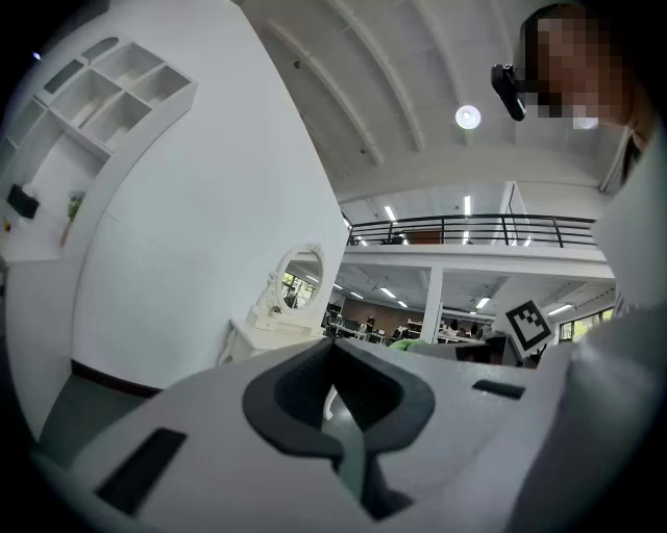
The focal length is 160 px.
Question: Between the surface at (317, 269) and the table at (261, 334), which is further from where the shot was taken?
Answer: The surface at (317, 269)

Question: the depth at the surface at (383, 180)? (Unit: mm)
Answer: Approx. 4645 mm

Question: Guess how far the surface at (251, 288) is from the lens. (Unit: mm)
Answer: Approx. 1090 mm

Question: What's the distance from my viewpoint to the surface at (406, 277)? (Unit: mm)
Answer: Approx. 4452 mm

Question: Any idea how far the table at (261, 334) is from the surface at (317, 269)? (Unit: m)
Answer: Approx. 0.893 m

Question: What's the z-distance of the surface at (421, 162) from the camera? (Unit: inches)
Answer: Approx. 157.5 in

